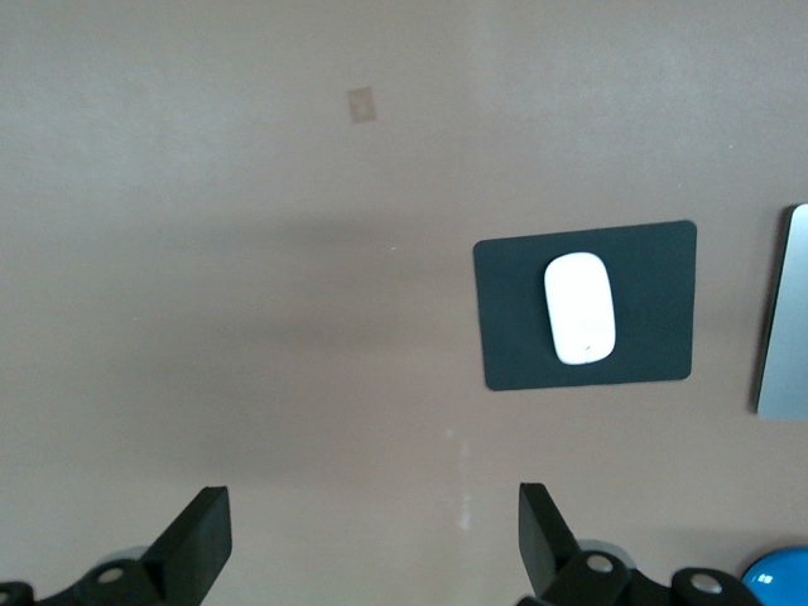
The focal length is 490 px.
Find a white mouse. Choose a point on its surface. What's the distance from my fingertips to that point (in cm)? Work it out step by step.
Where the fingertips would meet: pixel (377, 493), depth ~ 16.4 cm
White mouse: pixel (576, 278), depth ~ 47.3 cm
Forward = object depth - fingertip depth = 47.3 - 16.4 = 30.9 cm
Right of the fingertips ~ 17.3 cm
Down from the fingertips ~ -9.1 cm
Distance = sqrt(forward**2 + right**2 + down**2) = sqrt(30.9**2 + 17.3**2 + (-9.1)**2) = 36.6 cm
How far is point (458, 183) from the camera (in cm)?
46.4
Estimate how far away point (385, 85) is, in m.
0.445
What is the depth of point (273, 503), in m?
0.611
